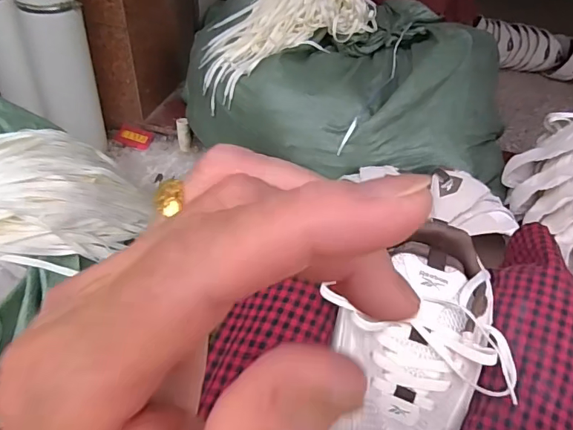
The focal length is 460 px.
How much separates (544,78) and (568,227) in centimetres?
90.7

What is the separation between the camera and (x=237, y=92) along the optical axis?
2.757 ft

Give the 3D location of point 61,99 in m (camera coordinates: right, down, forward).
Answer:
(-0.477, -0.250, 0.979)

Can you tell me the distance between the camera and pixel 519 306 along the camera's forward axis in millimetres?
391

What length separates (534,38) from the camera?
1355mm

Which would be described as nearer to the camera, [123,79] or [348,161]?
[348,161]

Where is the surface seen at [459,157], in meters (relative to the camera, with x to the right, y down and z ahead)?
(0.324, -0.110, 0.828)

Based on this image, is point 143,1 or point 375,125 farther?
point 143,1

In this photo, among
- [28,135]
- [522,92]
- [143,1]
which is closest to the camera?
[28,135]

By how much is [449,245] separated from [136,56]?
859mm

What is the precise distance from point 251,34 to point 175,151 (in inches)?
13.65

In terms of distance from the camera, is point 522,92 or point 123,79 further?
point 522,92

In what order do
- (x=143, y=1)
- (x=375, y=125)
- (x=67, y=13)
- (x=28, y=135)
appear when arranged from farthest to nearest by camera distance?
(x=143, y=1) → (x=67, y=13) → (x=375, y=125) → (x=28, y=135)

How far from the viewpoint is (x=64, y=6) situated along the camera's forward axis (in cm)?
86.0

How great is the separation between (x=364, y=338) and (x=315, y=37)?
2.282 ft

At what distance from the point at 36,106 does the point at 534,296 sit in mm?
1012

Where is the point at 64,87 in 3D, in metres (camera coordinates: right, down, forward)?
(-0.463, -0.271, 0.961)

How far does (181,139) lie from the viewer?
3.551ft

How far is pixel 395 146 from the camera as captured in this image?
0.81 m

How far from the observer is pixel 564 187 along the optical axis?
0.72m

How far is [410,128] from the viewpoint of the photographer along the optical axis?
808mm

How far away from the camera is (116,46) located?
990 mm

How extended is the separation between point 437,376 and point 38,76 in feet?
3.15
